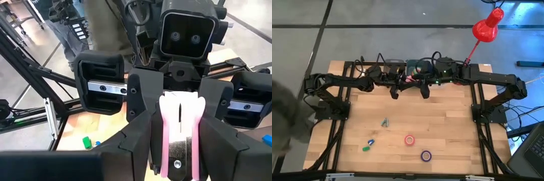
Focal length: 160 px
end effector centering move for the pink stapler at (181,135) - Right by 0.2 cm, then down by 0.3 cm
lens-to-pink stapler at (181,135) distance - 9.5 cm
